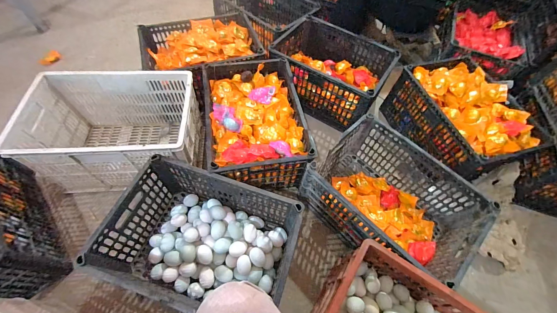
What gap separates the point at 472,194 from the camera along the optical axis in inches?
26.87

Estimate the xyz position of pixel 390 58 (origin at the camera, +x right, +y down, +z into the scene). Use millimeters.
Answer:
(457, -402, 991)

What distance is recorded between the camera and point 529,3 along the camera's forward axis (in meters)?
1.164

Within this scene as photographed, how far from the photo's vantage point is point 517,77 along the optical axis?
3.333 feet

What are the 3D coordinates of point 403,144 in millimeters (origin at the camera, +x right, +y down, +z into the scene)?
(396, -37, 763)

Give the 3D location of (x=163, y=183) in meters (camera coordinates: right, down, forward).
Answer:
(-0.357, 0.085, 0.748)

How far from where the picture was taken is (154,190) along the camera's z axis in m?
0.711

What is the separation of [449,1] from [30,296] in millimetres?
2234

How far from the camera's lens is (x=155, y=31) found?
3.288 feet

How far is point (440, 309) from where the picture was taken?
1.904 feet

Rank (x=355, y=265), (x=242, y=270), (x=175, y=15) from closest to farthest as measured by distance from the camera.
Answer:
(x=355, y=265)
(x=242, y=270)
(x=175, y=15)

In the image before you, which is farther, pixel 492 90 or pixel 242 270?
pixel 492 90

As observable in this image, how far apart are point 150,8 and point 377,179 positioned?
5.349 ft

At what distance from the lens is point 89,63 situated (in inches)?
44.77

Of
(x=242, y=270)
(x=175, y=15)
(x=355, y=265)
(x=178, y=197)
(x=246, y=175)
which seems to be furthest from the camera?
(x=175, y=15)

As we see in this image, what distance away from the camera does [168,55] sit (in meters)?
0.991

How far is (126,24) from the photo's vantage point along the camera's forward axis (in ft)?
4.337

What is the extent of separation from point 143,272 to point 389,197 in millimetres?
813

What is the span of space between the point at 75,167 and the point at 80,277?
317 mm

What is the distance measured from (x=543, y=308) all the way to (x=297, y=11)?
1.475 metres

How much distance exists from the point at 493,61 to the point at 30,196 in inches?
71.59

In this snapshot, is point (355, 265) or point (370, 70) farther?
point (370, 70)
